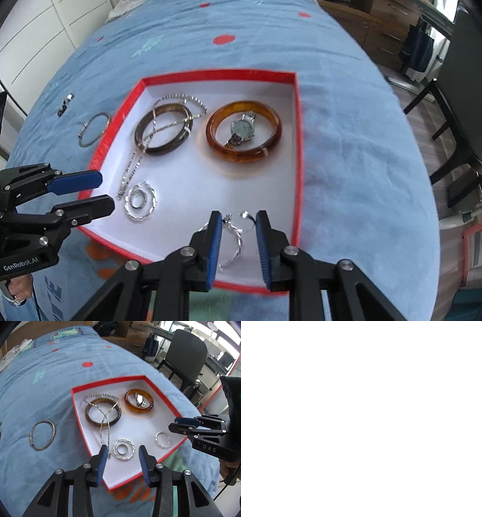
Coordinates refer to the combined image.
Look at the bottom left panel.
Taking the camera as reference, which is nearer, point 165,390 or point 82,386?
point 82,386

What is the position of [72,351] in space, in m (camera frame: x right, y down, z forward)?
(-0.262, -0.369, 0.376)

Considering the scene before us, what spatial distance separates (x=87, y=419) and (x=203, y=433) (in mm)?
205

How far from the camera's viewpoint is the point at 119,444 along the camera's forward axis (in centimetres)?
17.2

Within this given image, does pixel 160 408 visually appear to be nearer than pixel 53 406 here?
No

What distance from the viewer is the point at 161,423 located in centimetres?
21.6

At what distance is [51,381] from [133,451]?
311 mm

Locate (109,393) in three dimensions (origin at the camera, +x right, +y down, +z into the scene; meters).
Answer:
(-0.027, -0.064, 0.236)

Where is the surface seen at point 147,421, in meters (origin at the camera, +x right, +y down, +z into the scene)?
(0.062, 0.006, 0.213)

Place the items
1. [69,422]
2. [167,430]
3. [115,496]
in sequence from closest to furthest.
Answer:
1. [115,496]
2. [69,422]
3. [167,430]

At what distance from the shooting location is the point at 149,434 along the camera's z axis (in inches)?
7.72

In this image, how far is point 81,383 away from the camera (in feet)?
0.799

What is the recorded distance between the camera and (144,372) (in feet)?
1.103

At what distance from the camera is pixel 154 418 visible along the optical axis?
0.221m

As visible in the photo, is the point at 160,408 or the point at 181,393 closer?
the point at 160,408

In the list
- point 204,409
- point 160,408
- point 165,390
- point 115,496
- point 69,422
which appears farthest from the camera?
point 204,409

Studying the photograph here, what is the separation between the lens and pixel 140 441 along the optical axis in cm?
18.5

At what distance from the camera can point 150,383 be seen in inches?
9.70

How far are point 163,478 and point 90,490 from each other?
12.3cm

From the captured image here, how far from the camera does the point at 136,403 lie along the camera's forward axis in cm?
23.2

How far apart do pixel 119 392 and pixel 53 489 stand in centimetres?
23.8

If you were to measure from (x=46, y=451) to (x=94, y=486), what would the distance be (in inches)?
5.41

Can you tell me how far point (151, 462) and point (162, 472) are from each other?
0.050 feet
